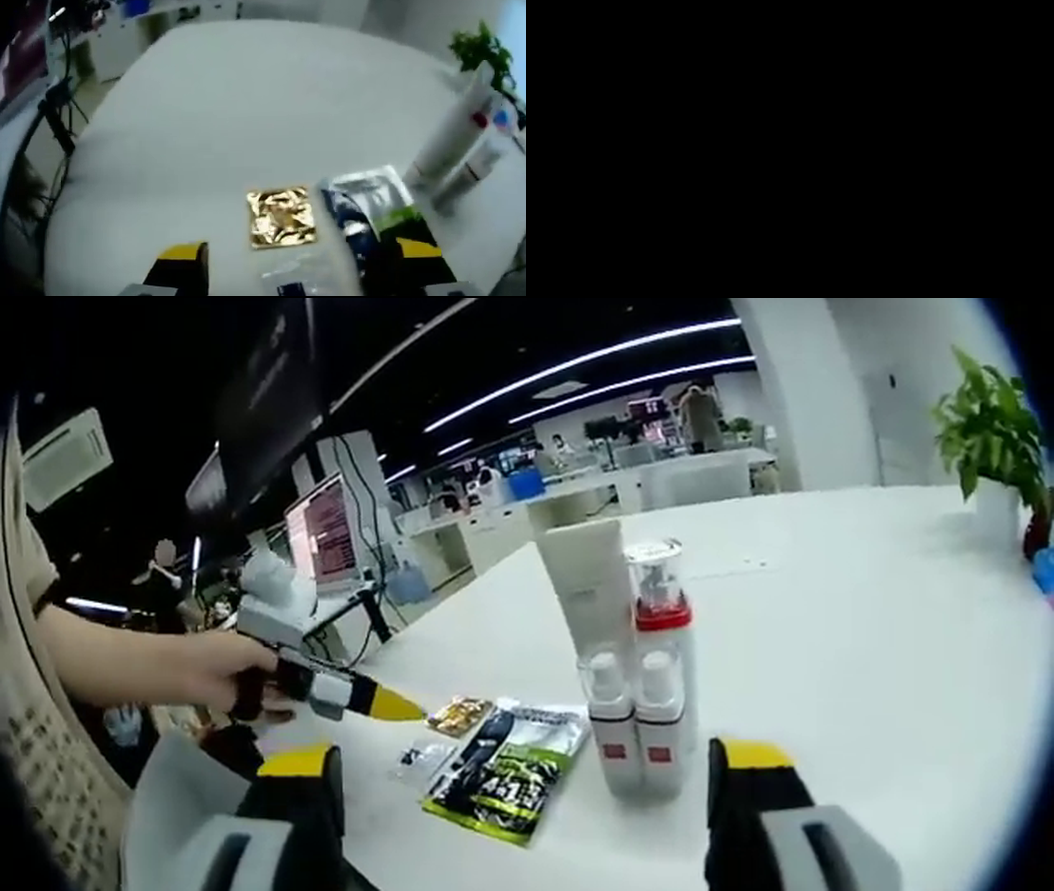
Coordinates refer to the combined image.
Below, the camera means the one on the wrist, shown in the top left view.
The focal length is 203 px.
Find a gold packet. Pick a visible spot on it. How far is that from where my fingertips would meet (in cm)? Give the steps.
Where the fingertips would meet: pixel (289, 235), depth ≈ 12.4 cm
Gold packet: pixel (280, 216), depth ≈ 19.4 cm
Ahead = object depth - fingertip depth = 19.4 - 12.4 = 7.0 cm
Right of the fingertips ≈ -1.0 cm
Down from the fingertips ≈ 0.8 cm
Total distance = sqrt(ahead^2 + right^2 + down^2) = sqrt(7.0^2 + (-1.0)^2 + 0.8^2) = 7.1 cm
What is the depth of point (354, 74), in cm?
45.7
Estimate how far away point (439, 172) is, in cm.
22.3
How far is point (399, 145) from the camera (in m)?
0.30
